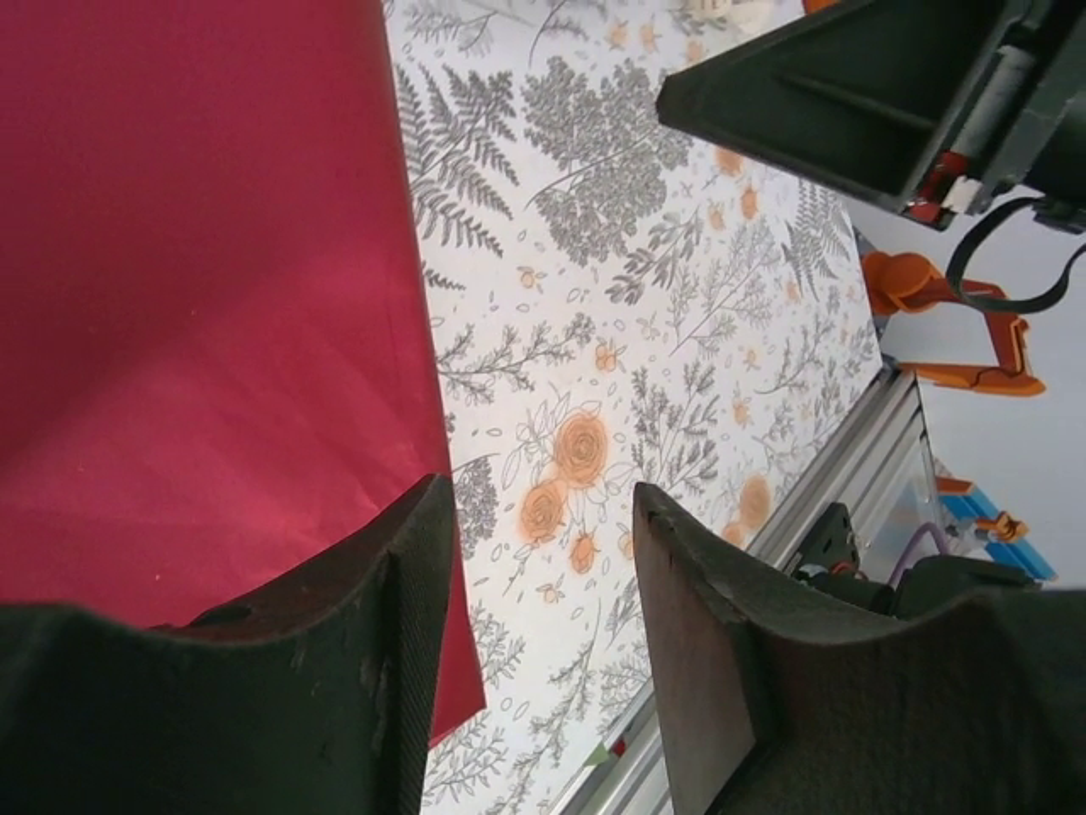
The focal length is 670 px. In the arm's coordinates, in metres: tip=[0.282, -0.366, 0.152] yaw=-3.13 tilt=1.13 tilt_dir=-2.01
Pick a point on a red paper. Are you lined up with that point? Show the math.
Red paper: pixel (221, 391)
Spot straight below the gripper: (337, 481)
Offset right in the image ≈ -0.040 m
Offset up in the image ≈ 0.027 m
Image right, in the arm's axes = (cos(yaw), sin(yaw)) = (cos(-3.13), sin(-3.13)) = (-1.000, -0.012)
Image up, in the arm's axes = (-sin(yaw), cos(yaw)) = (0.012, -1.000)
Move = offset right * image right + offset up * image up = -0.040 * (-1.000, -0.012) + 0.027 * (0.012, -1.000) = (0.040, -0.027) m
Target = tip + move = (0.282, -0.366) + (0.040, -0.027) = (0.322, -0.393) m
Distance to move = sqrt(0.040^2 + (-0.027)^2) = 0.048 m
Lined up (within 0.02 m)? 0.048 >= 0.02, so no
